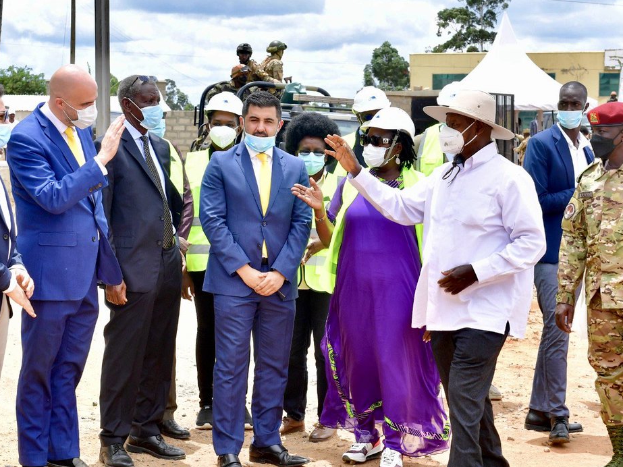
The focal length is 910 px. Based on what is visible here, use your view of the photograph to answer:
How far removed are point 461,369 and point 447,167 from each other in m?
1.15

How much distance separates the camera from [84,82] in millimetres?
5123

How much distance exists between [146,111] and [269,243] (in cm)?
117

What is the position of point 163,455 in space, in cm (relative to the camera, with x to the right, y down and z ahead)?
(-97, 146, 597)

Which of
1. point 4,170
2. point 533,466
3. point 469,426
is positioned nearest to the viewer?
point 469,426

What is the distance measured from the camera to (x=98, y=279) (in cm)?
545

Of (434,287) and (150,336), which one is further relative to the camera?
(150,336)

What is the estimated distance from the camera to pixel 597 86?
156ft

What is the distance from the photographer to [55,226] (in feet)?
16.7

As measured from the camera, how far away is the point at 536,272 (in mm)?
6711

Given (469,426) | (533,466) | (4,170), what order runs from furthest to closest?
(4,170) → (533,466) → (469,426)

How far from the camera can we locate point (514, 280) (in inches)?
191

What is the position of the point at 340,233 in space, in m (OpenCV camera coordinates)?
(0.19, 0.00, 5.96)

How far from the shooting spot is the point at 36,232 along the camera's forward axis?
5082 millimetres

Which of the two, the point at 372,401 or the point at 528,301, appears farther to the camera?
the point at 372,401

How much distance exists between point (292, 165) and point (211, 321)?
1486 mm

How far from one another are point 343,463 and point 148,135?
8.28 feet

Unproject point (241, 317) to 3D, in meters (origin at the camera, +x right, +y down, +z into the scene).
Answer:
(-0.44, 0.52, 5.65)

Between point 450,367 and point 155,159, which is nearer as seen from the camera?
point 450,367

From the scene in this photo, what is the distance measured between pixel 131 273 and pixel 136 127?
0.96 metres

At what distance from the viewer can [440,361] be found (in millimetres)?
5016

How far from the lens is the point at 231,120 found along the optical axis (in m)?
6.93

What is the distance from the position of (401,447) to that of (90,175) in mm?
2574
